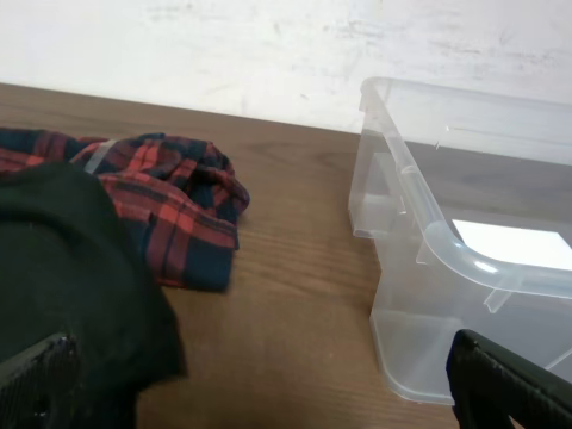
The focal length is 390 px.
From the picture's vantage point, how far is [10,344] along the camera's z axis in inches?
7.78

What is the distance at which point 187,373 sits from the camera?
251mm

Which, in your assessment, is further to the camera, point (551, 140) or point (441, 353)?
point (551, 140)

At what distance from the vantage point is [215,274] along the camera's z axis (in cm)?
30.1

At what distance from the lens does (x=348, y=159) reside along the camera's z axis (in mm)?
543

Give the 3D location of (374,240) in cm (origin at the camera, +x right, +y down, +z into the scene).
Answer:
(8.5, 2.5, 38.2)

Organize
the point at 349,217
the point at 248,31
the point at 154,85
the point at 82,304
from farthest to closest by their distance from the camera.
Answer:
1. the point at 154,85
2. the point at 248,31
3. the point at 349,217
4. the point at 82,304

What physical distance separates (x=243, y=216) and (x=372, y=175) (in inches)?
5.28

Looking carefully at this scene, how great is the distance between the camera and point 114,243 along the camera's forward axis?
0.818 feet

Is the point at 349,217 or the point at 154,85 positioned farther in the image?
the point at 154,85

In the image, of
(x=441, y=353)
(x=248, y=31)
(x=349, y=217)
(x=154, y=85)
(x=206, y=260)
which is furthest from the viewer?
(x=154, y=85)

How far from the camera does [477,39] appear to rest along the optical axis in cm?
54.0

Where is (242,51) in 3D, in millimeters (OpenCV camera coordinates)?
(-64, -235, 555)

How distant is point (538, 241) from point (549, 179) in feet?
0.274

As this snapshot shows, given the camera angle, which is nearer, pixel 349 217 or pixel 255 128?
pixel 349 217

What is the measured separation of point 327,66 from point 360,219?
27.5 cm

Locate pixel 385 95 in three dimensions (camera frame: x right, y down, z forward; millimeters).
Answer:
(102, -123, 409)

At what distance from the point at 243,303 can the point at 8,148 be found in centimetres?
27.3

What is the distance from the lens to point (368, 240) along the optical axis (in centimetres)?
40.1

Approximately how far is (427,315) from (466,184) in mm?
279

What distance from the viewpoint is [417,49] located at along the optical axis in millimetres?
549

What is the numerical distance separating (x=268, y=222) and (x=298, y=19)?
0.305 m

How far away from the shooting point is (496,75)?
1.861 ft
